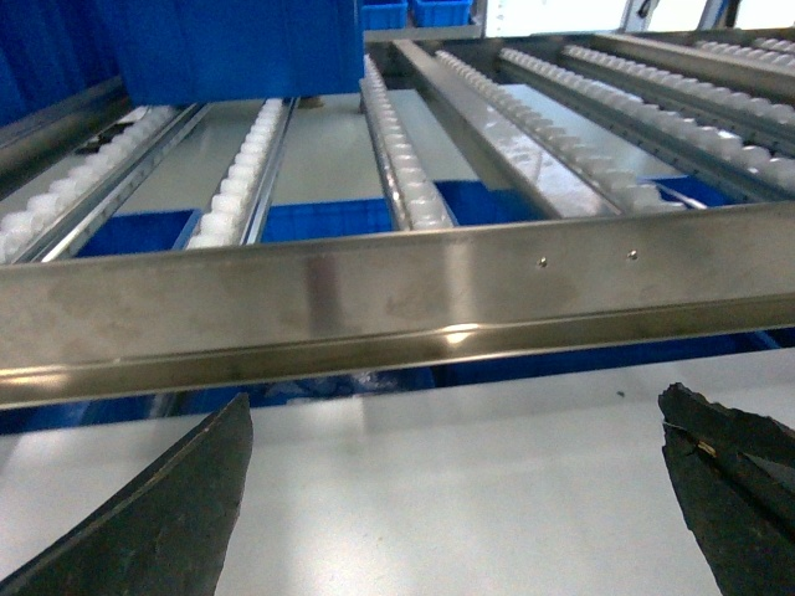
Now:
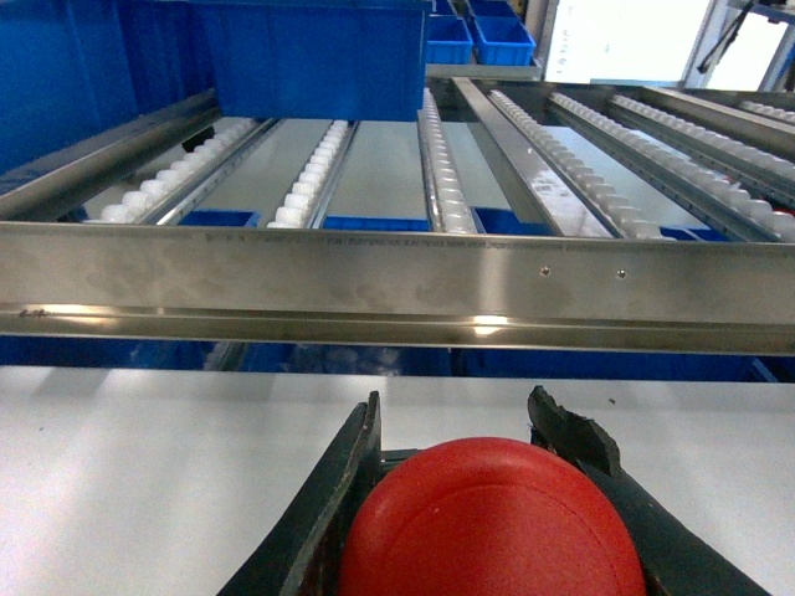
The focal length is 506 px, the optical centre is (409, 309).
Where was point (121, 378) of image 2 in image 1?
[35, 444]
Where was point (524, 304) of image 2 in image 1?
[520, 305]
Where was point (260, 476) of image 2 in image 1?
hidden
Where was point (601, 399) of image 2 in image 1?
[609, 392]
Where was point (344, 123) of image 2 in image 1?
[278, 102]
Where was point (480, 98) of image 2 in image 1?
[425, 60]
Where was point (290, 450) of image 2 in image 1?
[256, 508]
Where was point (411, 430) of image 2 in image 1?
[399, 461]
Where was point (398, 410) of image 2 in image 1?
[378, 438]
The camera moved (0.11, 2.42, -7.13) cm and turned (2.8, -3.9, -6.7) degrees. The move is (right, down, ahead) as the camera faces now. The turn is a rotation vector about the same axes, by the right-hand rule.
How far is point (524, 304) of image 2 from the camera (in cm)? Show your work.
Match in image 1: (520, 305)
Lens distortion: small
Corrected for the turn = (520, 305) rotated by (-2.8, 3.9, 6.7) degrees = (555, 345)
Parallax in y = 345 - 304 = 41 px
Pixels from centre = 345 - 309 = 36 px
Depth = (focal length · move down - pixels from centre · move ahead) / parallax = (506 · 2.42 - 36 · (-7.13)) / 41 = (1224.52 - (-256.68)) / 41 = 1481.2 / 41 = 36.1 cm
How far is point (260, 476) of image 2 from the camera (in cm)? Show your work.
Match in image 1: hidden, so can't triangulate
Estimated depth ≈ 38.9 cm
